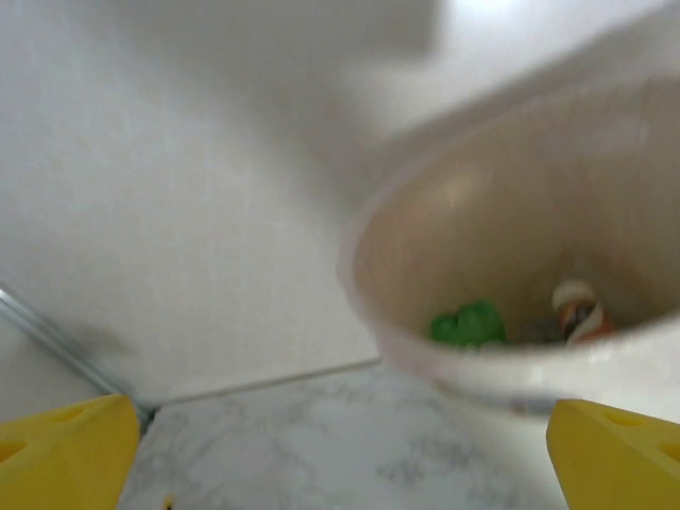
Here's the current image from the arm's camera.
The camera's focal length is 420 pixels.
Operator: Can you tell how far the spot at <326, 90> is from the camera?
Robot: 40.4 cm.
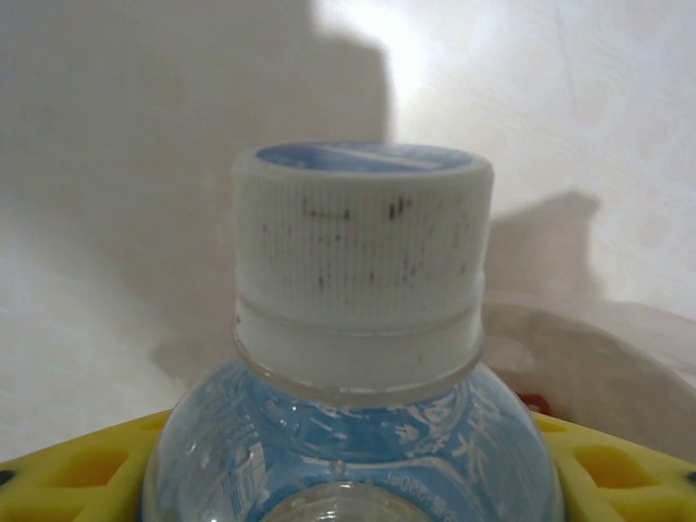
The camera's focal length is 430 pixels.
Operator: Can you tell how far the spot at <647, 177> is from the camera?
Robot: 27.4 cm.
